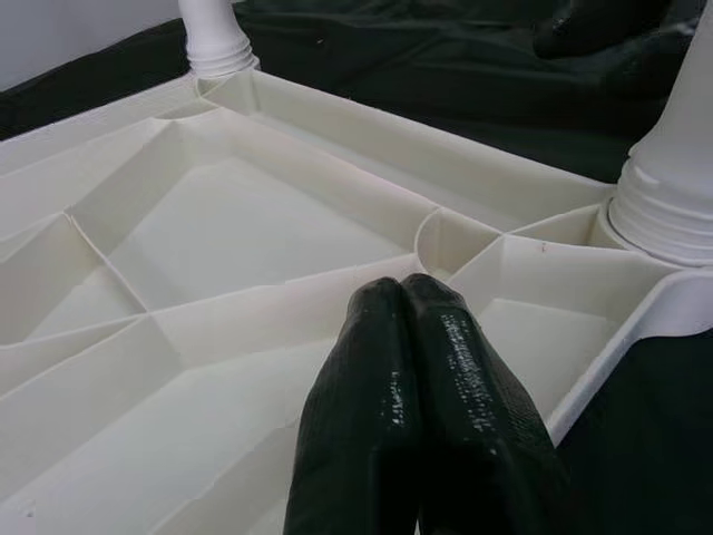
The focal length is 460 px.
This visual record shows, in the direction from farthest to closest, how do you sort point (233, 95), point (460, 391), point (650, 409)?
1. point (233, 95)
2. point (650, 409)
3. point (460, 391)

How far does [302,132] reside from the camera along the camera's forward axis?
1.052 ft

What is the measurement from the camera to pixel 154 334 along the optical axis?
163 millimetres

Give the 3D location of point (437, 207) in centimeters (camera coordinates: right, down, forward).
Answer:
(3.2, -2.5, 18.8)

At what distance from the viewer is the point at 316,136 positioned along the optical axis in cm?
31.2

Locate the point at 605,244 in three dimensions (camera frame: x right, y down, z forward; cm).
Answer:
(9.4, -0.9, 17.3)

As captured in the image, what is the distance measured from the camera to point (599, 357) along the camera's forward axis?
14.0cm

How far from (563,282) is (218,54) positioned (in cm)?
29.3

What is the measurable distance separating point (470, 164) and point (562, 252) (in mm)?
84

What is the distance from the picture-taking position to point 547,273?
6.65 inches

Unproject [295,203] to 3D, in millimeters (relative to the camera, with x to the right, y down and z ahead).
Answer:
(-36, -36, 254)

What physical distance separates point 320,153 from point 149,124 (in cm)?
11.6

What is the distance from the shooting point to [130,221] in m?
0.248

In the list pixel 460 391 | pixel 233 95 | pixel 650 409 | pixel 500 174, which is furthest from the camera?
pixel 233 95

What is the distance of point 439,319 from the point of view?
70 mm

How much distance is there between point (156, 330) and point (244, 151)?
6.54 inches

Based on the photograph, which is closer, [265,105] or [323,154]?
[323,154]

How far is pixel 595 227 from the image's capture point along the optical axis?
178mm

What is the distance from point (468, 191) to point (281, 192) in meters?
0.106

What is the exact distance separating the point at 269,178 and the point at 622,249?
19.5cm

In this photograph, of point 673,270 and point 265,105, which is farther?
point 265,105

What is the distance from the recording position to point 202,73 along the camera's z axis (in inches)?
13.26

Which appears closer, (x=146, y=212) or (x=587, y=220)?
(x=587, y=220)
